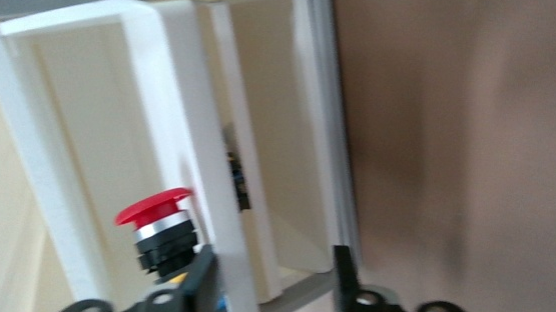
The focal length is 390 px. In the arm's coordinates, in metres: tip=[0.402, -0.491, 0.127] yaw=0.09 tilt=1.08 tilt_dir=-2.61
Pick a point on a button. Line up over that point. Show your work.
Button: pixel (162, 228)
Where the gripper would land: (276, 279)
Gap right in the image ~ -0.032 m
Gap up in the image ~ 0.020 m
Image right, in the arm's axes = (cos(yaw), sin(yaw)) = (cos(0.09), sin(0.09)) = (0.996, 0.090)
Image up, in the arm's axes = (-sin(yaw), cos(yaw)) = (-0.090, 0.996)
Move = gap right * image right + gap up * image up = -0.032 * (0.996, 0.090) + 0.020 * (-0.090, 0.996) = (-0.034, 0.017) m
Goal = tip + move = (0.402, -0.491) + (-0.034, 0.017) = (0.368, -0.474) m
Length of the move = sqrt((-0.034)**2 + 0.017**2) = 0.038 m
Lined up before moving (within 0.02 m)? 0.038 >= 0.02, so no
